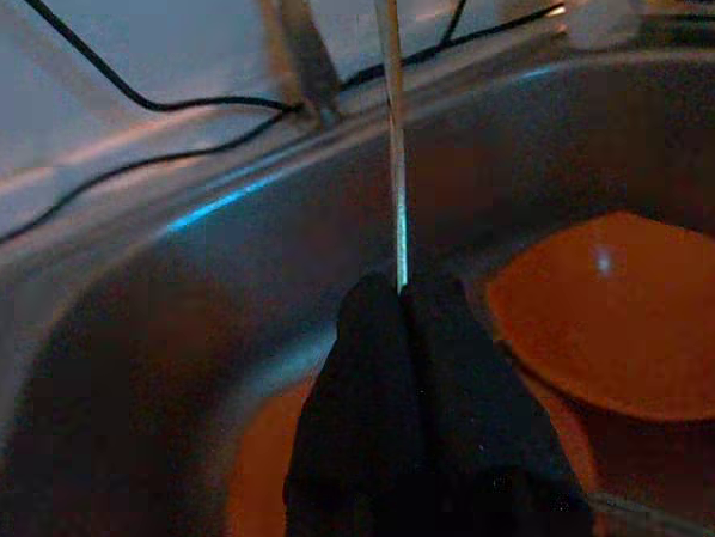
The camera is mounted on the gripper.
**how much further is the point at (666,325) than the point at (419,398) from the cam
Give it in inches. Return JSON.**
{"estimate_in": 11.0}

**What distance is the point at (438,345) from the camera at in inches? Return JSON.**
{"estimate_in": 2.7}

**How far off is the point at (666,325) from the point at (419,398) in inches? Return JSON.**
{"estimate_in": 13.8}

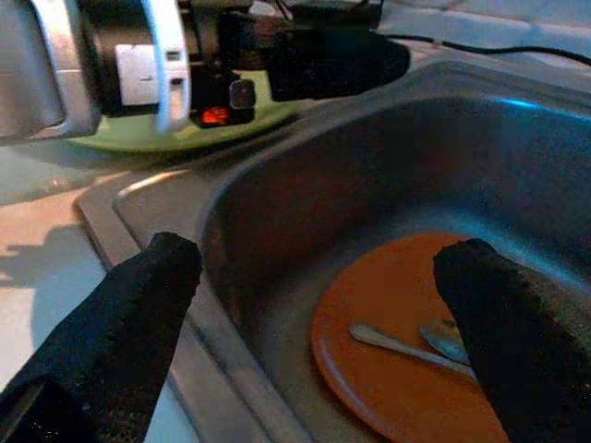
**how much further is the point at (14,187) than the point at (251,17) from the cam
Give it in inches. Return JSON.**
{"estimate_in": 4.0}

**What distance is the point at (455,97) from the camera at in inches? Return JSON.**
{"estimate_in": 13.9}

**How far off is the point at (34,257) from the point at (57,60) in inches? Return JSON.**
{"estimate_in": 5.1}

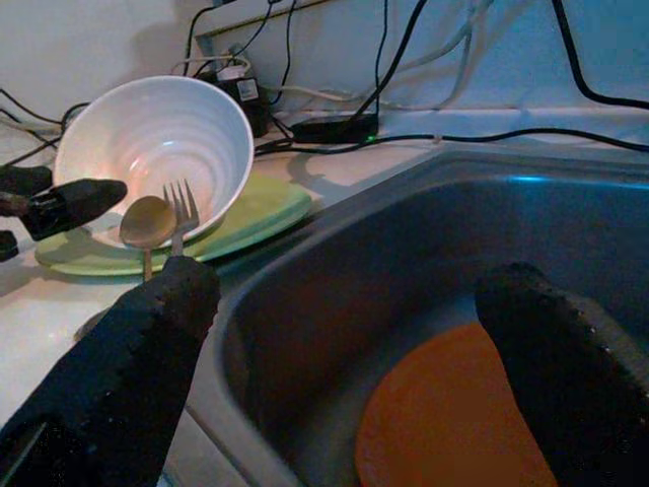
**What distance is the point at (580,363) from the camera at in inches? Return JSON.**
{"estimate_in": 2.7}

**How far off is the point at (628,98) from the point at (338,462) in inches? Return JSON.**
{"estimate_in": 16.3}

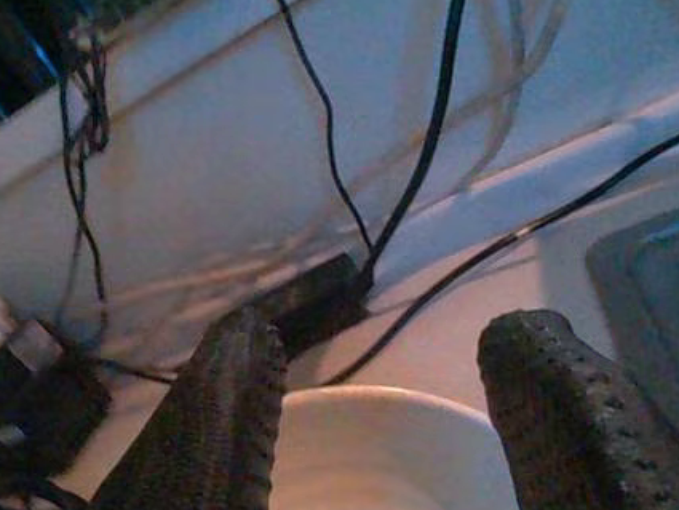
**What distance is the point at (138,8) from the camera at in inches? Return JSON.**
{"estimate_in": 15.4}

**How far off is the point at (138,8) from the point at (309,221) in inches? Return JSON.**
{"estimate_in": 6.8}

